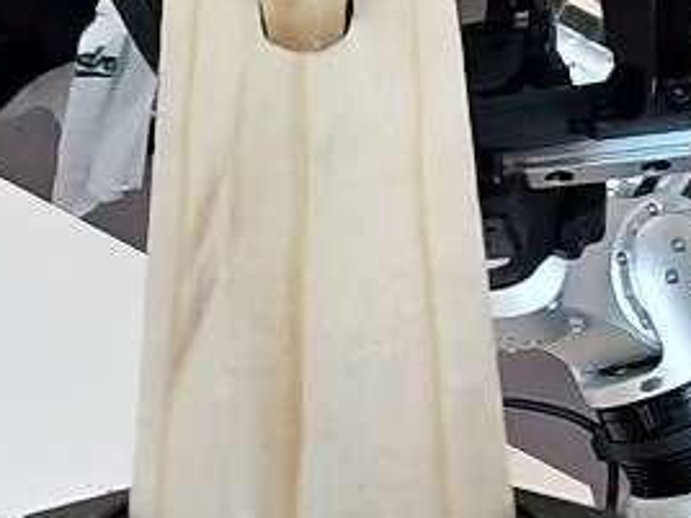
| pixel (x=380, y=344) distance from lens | 87 mm |
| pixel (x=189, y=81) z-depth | 104 mm |
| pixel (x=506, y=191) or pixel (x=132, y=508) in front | pixel (x=132, y=508) |
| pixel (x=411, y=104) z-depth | 103 mm |
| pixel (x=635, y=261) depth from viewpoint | 296 mm |
